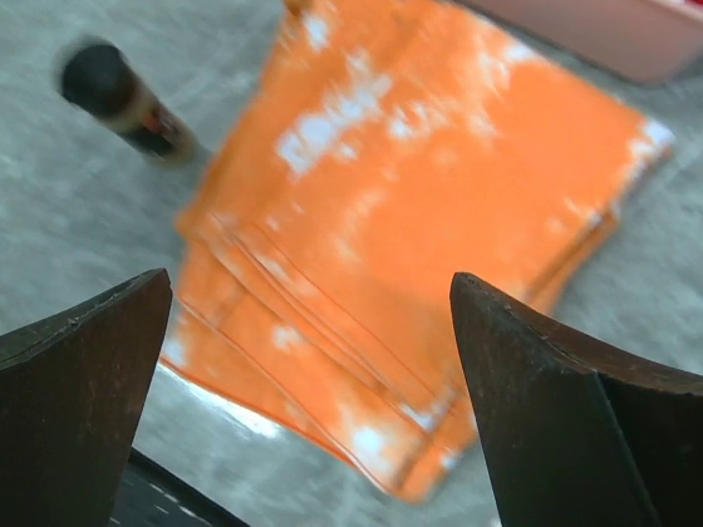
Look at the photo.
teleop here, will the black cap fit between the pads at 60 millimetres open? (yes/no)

yes

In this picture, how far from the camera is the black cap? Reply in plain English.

I'd estimate 271 millimetres.

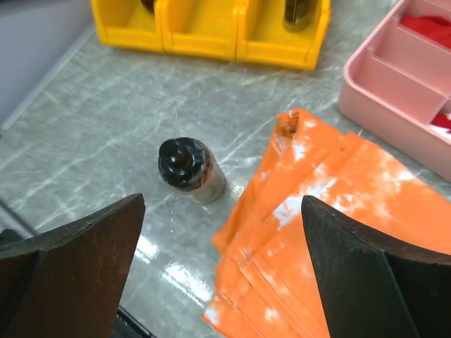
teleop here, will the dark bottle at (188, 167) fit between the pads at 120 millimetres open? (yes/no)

yes

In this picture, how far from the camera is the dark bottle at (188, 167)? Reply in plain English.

I'd estimate 285 millimetres.

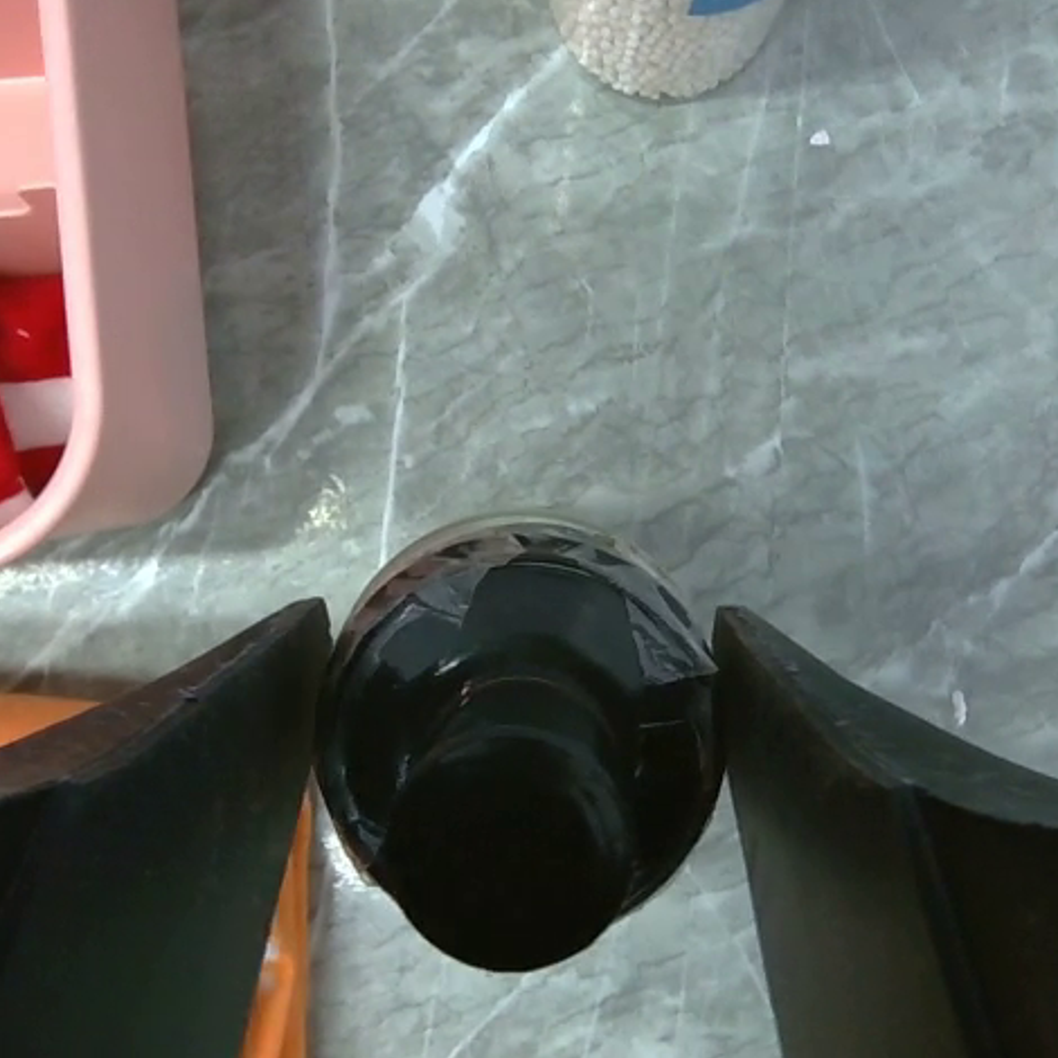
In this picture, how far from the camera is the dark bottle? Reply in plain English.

I'd estimate 95 millimetres.

